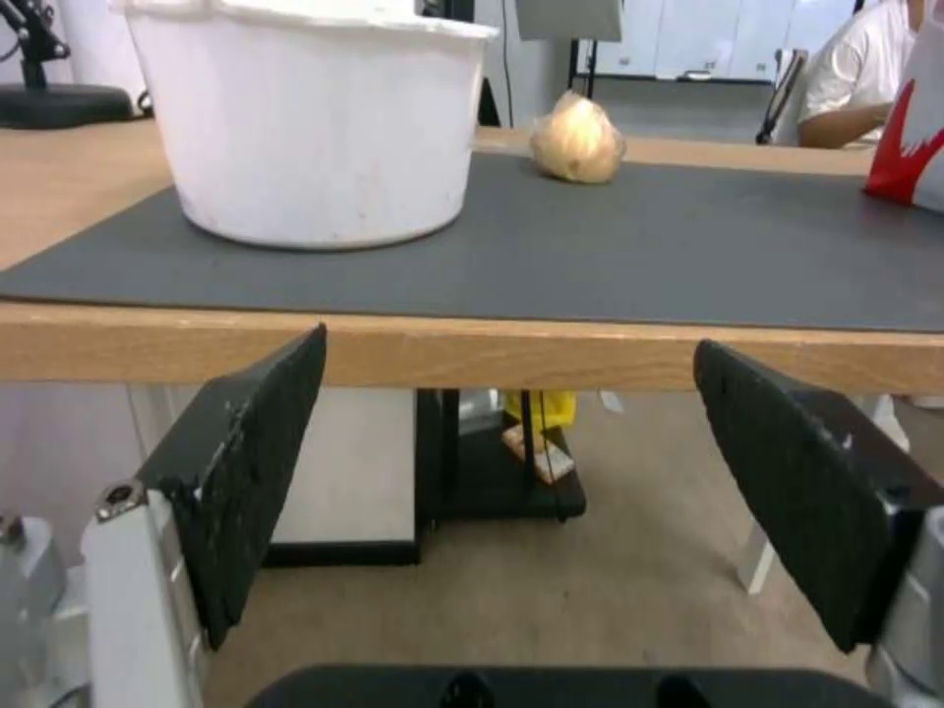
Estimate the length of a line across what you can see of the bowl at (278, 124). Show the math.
Physical span ≈ 19.1 cm
Opposite edges: (157, 124), (476, 124)
Span in pixels = 476 − 157 = 319 px
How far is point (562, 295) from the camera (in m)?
0.274
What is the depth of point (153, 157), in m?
0.480
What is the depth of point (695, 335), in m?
0.249
